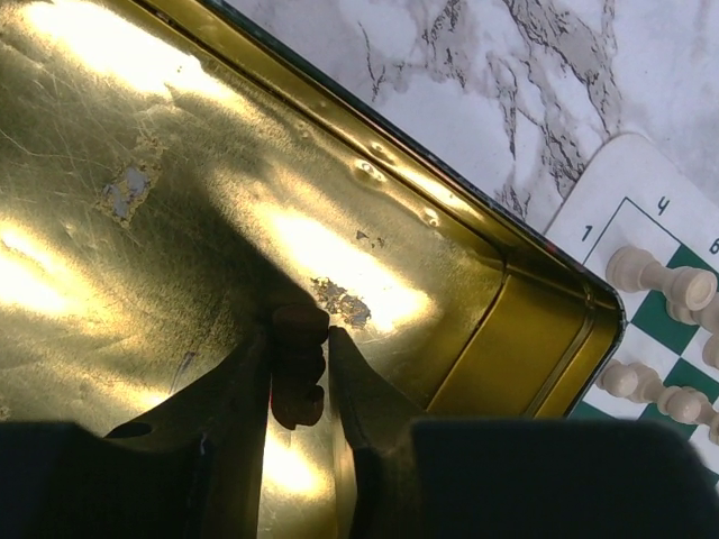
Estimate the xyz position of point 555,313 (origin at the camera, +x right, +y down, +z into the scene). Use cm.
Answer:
(5.7, 1.3, 14.7)

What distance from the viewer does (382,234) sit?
0.16m

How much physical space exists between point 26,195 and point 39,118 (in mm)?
20

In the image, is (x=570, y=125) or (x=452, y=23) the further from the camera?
(x=570, y=125)

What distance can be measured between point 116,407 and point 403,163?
0.11 meters

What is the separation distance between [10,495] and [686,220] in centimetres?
23.2

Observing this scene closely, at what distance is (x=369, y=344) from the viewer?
0.539 feet

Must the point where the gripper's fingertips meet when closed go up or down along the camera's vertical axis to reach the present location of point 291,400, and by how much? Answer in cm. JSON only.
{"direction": "down", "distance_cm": 1.9}

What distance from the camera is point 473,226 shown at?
0.542 ft

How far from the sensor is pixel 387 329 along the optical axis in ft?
0.54

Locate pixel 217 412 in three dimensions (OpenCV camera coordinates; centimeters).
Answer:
(-2.4, 2.4, 7.9)

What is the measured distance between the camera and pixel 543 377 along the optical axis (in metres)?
0.14

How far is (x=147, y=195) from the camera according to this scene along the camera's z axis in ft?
0.43

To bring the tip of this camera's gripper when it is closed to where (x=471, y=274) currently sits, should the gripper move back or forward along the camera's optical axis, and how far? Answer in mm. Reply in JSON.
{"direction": "forward", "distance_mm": 23}

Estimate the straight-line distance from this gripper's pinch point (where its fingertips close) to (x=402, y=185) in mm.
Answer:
57

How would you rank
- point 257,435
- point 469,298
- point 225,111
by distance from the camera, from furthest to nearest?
point 469,298
point 225,111
point 257,435

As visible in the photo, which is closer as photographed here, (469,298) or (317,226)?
(317,226)

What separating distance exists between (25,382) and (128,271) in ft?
0.14

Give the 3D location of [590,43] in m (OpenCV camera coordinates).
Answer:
(0.077, -0.076, 0.169)

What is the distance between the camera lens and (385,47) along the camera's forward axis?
14.6 cm

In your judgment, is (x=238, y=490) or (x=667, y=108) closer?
(x=238, y=490)

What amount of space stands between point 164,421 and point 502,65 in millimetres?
146

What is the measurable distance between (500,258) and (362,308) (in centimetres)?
5.2

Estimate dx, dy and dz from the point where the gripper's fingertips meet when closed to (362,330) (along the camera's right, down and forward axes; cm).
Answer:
(1.9, 0.0, 1.4)

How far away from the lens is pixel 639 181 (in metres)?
0.19

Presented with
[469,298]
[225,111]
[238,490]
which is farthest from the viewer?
[469,298]

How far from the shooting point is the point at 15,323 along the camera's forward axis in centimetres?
12.6
